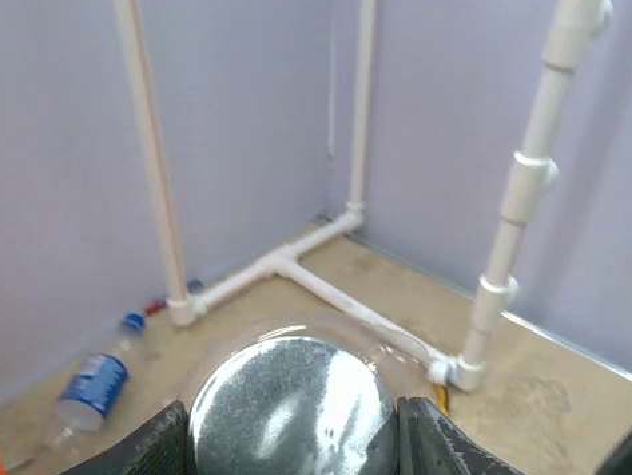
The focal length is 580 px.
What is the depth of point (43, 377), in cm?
75.6
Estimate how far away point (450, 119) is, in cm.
83.6
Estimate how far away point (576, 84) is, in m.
0.693
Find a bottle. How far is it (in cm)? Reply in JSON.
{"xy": [83, 404], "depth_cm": 65.4}
